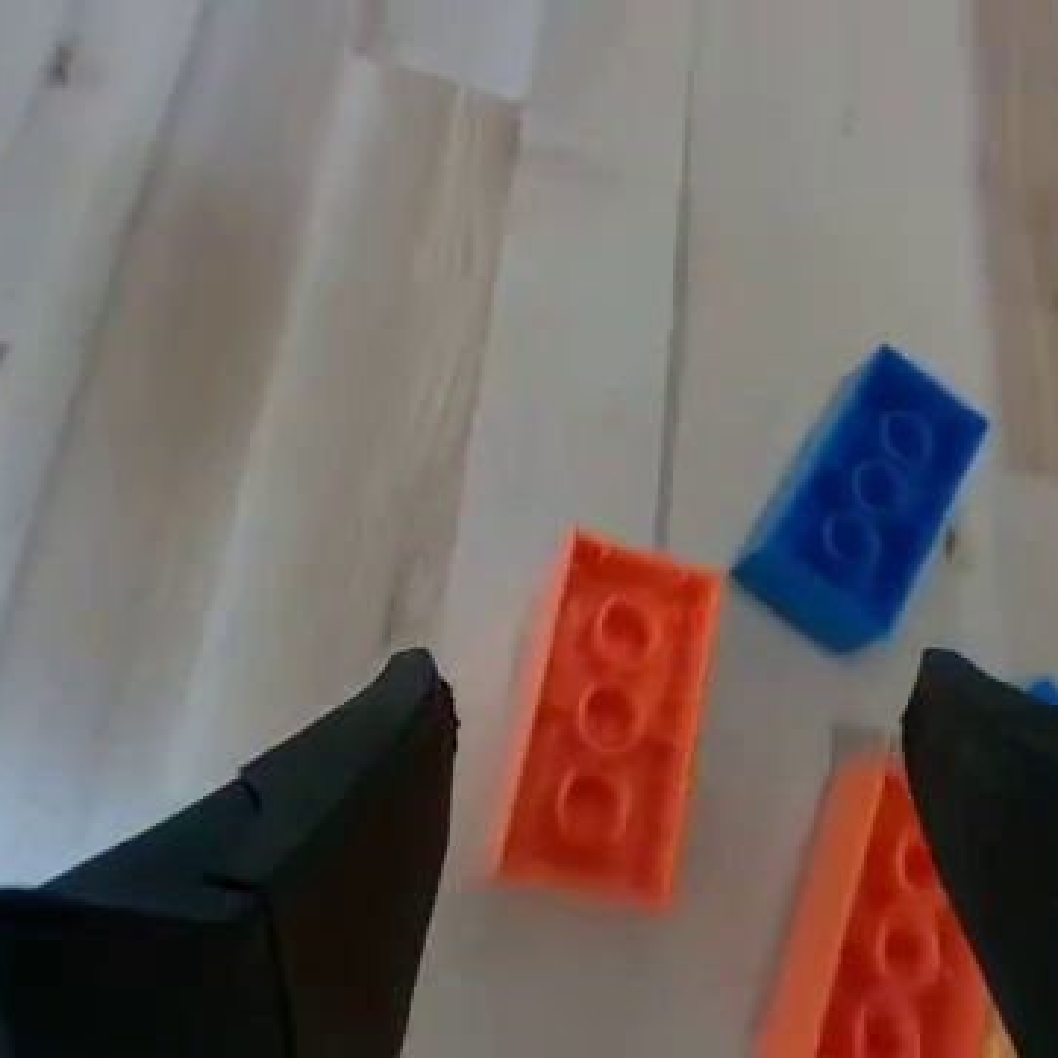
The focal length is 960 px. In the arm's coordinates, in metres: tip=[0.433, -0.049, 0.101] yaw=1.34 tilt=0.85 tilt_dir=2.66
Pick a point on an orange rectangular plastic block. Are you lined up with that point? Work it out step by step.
Orange rectangular plastic block: at (603, 709)
Spot straight below the gripper: (546, 809)
Error right in the image ≈ 0.010 m
Error up in the image ≈ 0.019 m
Image right, in the arm's axes = (cos(yaw), sin(yaw)) = (cos(1.34), sin(1.34)) = (0.229, 0.973)
Image up, in the arm's axes = (-sin(yaw), cos(yaw)) = (-0.973, 0.229)
Move = error right * image right + error up * image up = 0.010 * (0.229, 0.973) + 0.019 * (-0.973, 0.229) = (-0.016, 0.014) m
Target = tip + move = (0.433, -0.049) + (-0.016, 0.014) = (0.417, -0.035) m
Length of the move = sqrt((-0.016)^2 + 0.014^2) = 0.021 m
Lined up (within 0.02 m)? 0.021 >= 0.02, so no
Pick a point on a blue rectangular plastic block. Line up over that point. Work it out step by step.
Blue rectangular plastic block: at (865, 492)
Spot straight below the gripper: (546, 809)
Error right in the image ≈ 0.070 m
Error up in the image ≈ 0.073 m
Image right, in the arm's axes = (cos(yaw), sin(yaw)) = (cos(1.34), sin(1.34)) = (0.229, 0.973)
Image up, in the arm's axes = (-sin(yaw), cos(yaw)) = (-0.973, 0.229)
Move = error right * image right + error up * image up = 0.070 * (0.229, 0.973) + 0.073 * (-0.973, 0.229) = (-0.055, 0.085) m
Target = tip + move = (0.433, -0.049) + (-0.055, 0.085) = (0.378, 0.036) m
Length of the move = sqrt((-0.055)^2 + 0.085^2) = 0.101 m
Lined up to begin with (within 0.02 m)? 0.101 >= 0.02, so no
